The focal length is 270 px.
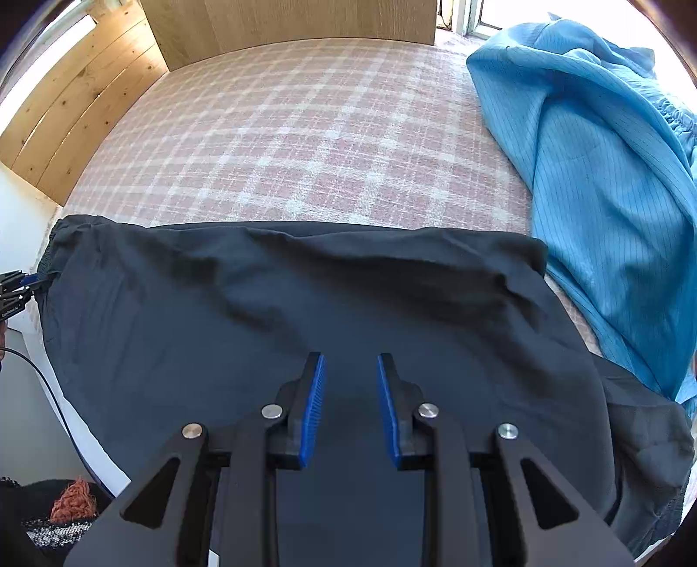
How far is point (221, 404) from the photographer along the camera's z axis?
198 millimetres

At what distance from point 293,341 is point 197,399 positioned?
10.9cm

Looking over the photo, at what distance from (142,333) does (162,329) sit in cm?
3.5

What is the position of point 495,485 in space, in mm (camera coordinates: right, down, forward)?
(44, 58, 55)

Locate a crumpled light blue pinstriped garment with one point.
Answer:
(600, 174)

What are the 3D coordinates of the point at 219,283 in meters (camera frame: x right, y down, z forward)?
(-0.121, -0.007, 0.231)

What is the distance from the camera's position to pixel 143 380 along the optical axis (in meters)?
0.210

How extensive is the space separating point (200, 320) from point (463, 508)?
251mm

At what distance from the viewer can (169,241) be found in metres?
0.246

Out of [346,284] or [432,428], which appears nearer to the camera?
[432,428]

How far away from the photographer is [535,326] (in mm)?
192

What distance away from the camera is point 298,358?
8.16 inches

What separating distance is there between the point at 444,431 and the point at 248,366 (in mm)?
180

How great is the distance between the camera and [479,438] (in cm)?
7.0

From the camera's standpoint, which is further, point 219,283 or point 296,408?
point 219,283

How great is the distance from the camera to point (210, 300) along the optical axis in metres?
0.231

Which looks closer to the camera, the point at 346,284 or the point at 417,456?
the point at 417,456

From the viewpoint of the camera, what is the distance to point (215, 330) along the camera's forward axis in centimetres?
22.2
